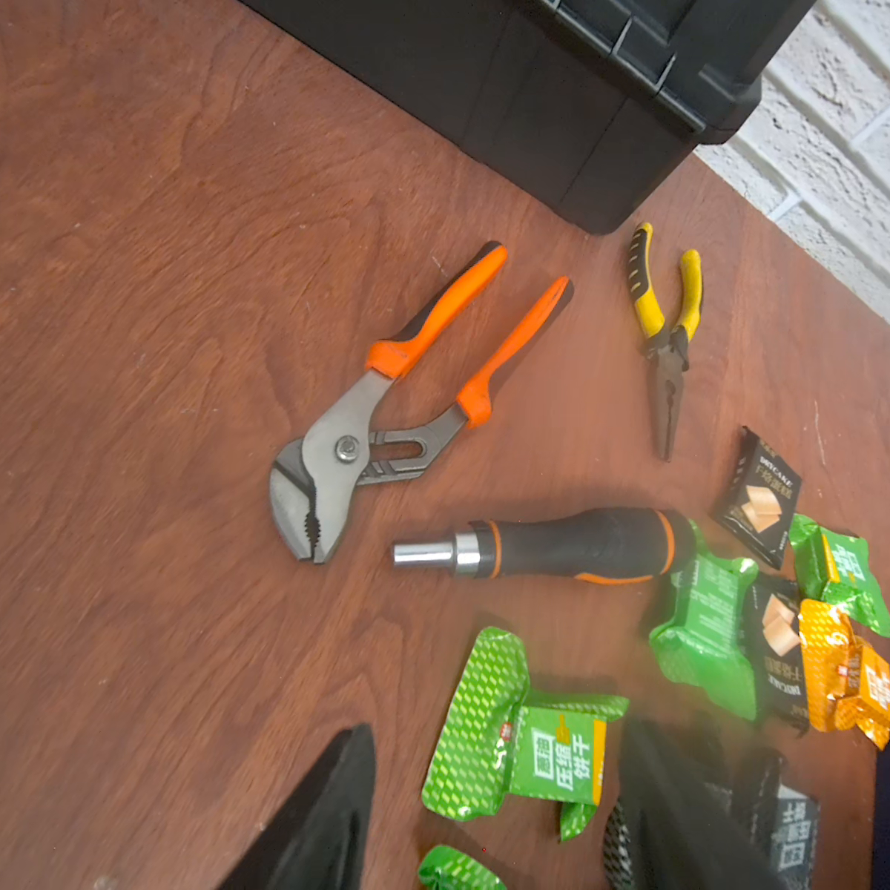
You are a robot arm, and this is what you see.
Is the gripper going to be short of the screwdriver at (613, 545) even after moving 2.7 inches in the direction it points?
Answer:
yes
From where this photo was taken, how far away is the black packet at (757, 505)?
Answer:
12.3 inches
Which horizontal and vertical shift centers the end effector on the green packet at (520, 739)?
Answer:
right 0.3 inches and down 3.9 inches
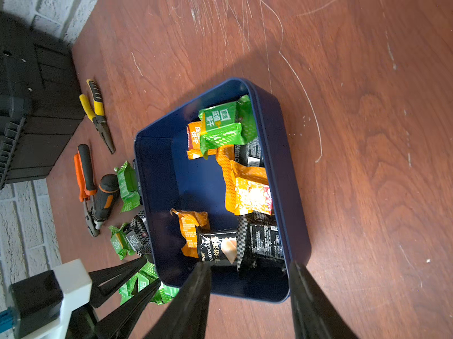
Is the gripper going to be short of the black packet at (217, 252) even after moving 5.5 inches in the direction it points?
Answer:
no
From where this photo was taken, how far away is the green packet at (227, 119)?
Answer:
7.5 inches
Which horizontal and vertical shift centers the end effector on the green packet at (227, 119)?
Answer:
left 1.1 inches and up 1.7 inches
